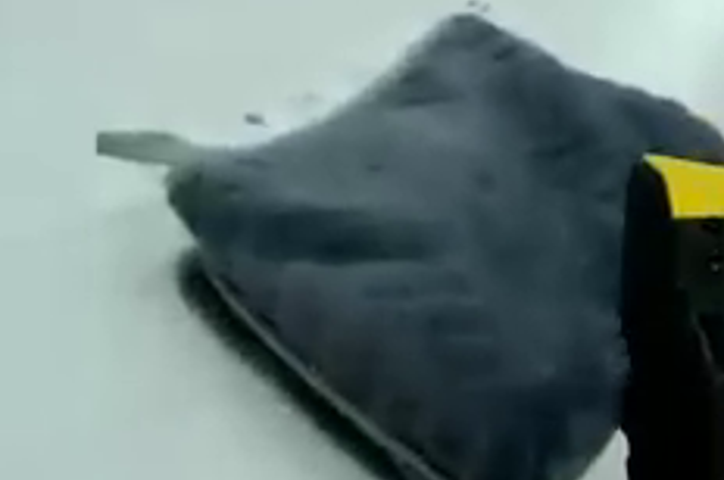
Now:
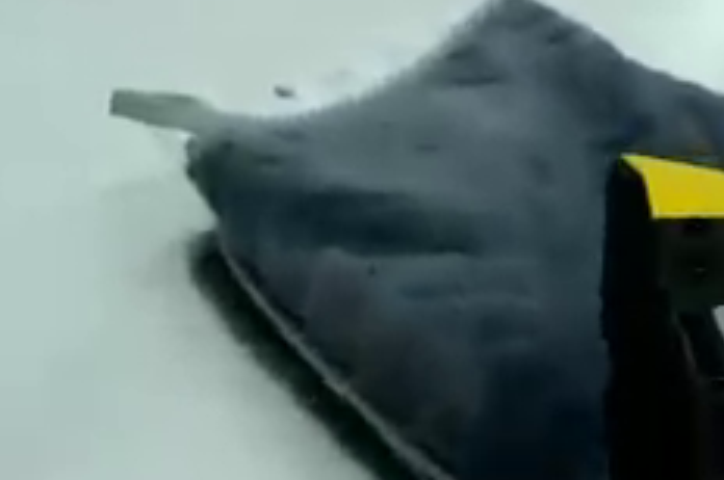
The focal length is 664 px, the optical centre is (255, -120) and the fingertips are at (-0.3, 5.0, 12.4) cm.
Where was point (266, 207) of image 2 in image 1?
[238, 228]
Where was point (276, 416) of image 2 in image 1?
[262, 413]
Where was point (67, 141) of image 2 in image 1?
[54, 176]
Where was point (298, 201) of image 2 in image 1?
[264, 221]
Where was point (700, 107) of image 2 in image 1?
[639, 111]
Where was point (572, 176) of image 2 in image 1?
[513, 183]
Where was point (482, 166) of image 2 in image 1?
[427, 180]
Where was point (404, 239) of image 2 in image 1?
[358, 250]
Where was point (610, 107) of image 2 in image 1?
[552, 117]
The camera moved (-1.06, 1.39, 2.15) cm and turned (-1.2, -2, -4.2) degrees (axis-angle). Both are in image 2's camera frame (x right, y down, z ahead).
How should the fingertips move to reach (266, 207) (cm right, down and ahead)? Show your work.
Match in image 1: (238, 228)
Lens distortion: too large to triangulate
Depth by eye ≈ 17.4 cm
Right of the camera ≈ 0.3 cm
Down from the camera ≈ 9.4 cm
From the fingertips = (right, down, depth) - fingertips = (0.3, 9.4, 17.4) - (-0.3, 5.0, 12.4) = (0.6, 4.4, 5.0) cm
Between the fingers? no
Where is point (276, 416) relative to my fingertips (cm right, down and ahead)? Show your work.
Match in image 1: (262, 413)
Lens distortion: too large to triangulate
Depth by eye ≈ 14.1 cm
Right of the camera ≈ 0.6 cm
Down from the camera ≈ 15.1 cm
From the fingertips = (right, down, depth) - fingertips = (0.6, 15.1, 14.1) - (-0.3, 5.0, 12.4) = (0.9, 10.1, 1.7) cm
Between the fingers? no
